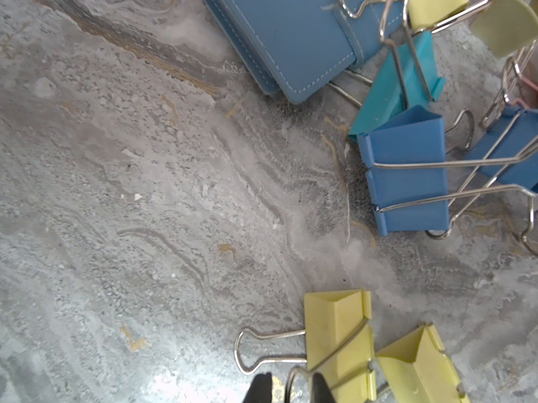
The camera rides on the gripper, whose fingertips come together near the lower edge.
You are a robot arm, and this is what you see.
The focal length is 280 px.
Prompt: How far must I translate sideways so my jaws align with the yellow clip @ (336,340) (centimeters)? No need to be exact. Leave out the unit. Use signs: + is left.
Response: -2

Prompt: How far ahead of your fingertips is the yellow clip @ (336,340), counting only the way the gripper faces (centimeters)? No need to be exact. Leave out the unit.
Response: 3

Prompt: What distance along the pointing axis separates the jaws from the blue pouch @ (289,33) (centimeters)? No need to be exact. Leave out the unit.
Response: 10

